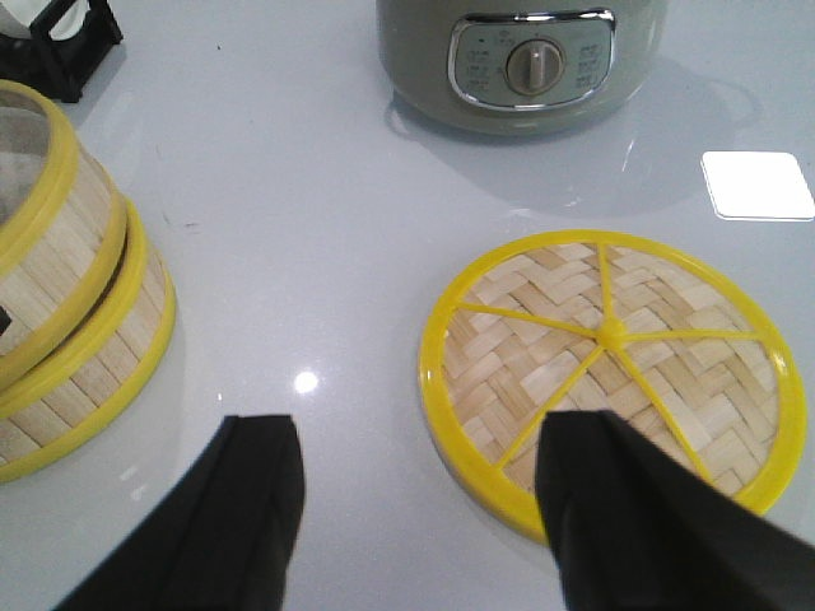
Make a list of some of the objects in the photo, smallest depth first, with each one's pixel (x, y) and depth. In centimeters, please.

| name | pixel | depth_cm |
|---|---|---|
| black plastic part | [224, 537] | 7.6 |
| black plastic part | [629, 528] | 8.0 |
| yellow bamboo steamer lid | [63, 218] | 32.5 |
| yellow bamboo steamer lid | [71, 395] | 35.6 |
| yellow bamboo steamer lid | [646, 331] | 36.6 |
| black plastic part | [56, 69] | 58.8 |

